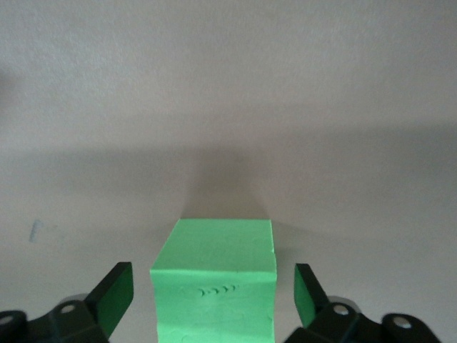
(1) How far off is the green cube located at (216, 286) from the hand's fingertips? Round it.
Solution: 0.04 metres
